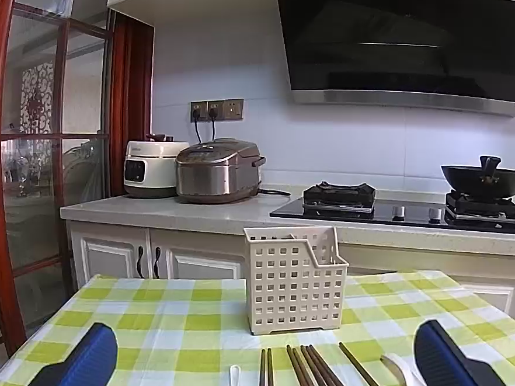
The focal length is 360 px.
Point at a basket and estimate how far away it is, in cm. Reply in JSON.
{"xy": [296, 285], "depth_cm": 51.3}
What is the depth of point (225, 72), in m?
1.483
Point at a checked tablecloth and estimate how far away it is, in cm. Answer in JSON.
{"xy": [161, 366], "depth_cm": 42.9}
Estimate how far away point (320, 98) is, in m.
1.294
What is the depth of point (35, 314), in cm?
120.6
